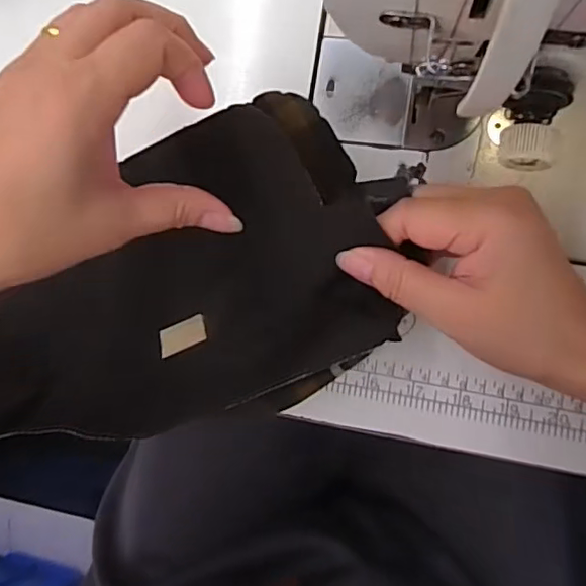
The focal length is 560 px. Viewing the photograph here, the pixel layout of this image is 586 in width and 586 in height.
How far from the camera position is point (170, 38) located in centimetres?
21.9

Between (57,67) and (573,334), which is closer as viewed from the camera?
(57,67)

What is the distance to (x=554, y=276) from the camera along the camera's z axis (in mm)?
243

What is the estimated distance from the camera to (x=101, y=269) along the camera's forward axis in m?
0.347

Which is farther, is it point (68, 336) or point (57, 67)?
point (68, 336)

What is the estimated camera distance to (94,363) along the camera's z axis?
0.344 m

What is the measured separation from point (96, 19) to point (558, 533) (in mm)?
524

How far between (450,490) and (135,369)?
0.297m

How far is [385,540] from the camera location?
0.435 meters

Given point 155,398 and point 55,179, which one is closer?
point 55,179

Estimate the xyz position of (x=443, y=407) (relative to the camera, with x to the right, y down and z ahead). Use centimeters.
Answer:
(8.4, 6.4, 32.3)

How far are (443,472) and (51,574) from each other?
504 mm

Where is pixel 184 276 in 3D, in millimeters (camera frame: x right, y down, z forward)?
(-65, -10, 331)

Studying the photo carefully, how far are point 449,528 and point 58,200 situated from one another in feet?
1.355

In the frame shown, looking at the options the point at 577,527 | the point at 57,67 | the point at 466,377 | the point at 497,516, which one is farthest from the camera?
the point at 577,527

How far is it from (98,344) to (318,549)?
0.707 ft

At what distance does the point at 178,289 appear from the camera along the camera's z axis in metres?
0.333

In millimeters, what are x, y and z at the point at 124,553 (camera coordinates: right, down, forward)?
(-144, 221, 487)

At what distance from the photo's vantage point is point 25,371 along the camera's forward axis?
1.147 ft

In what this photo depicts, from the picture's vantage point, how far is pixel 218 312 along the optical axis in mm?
324

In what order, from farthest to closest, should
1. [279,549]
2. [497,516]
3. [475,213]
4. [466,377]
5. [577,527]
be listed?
1. [577,527]
2. [497,516]
3. [279,549]
4. [466,377]
5. [475,213]

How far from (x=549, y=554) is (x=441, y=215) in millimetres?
373

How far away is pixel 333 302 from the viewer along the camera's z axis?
292 millimetres
